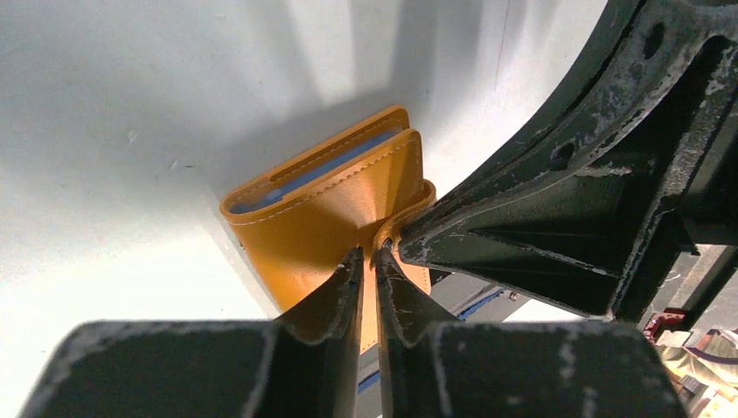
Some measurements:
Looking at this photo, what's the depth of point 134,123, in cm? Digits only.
9.7

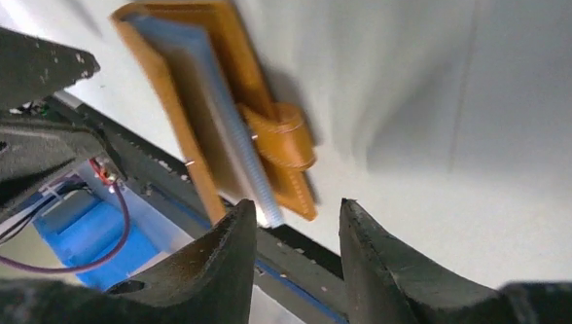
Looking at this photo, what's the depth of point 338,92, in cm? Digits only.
13.2

